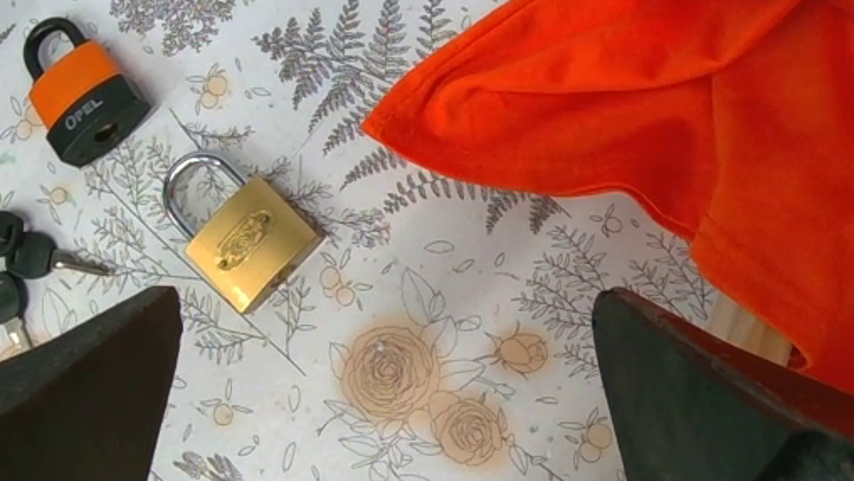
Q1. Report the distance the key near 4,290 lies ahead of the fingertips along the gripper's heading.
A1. 10.9 centimeters

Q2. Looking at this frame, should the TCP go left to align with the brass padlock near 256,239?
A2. yes

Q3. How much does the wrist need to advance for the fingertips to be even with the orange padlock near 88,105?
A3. 16.3 centimeters

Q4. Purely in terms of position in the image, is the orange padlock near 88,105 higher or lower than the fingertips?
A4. higher

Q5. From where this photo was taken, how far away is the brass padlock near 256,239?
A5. 31.0 centimeters

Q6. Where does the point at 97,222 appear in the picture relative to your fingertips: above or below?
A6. above

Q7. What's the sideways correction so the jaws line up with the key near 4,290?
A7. left by 18.1 centimeters

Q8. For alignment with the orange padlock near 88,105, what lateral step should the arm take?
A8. left by 13.4 centimeters

